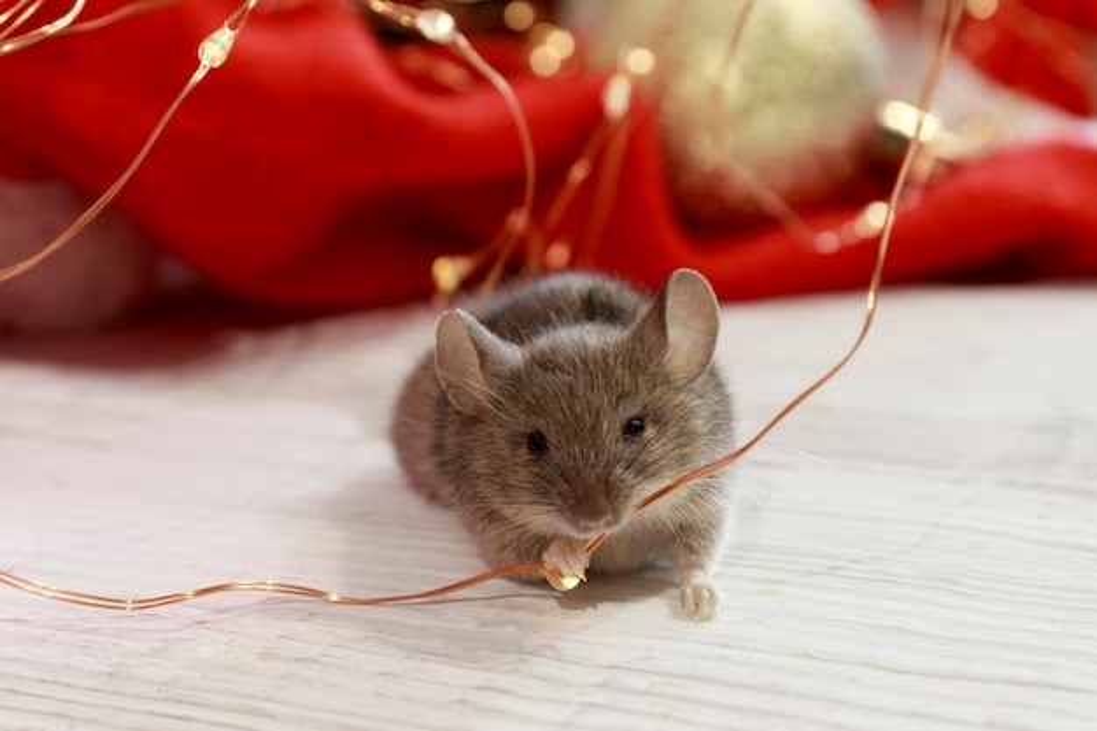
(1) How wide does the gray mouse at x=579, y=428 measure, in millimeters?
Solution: 35
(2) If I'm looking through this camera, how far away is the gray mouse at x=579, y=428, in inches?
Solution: 7.7
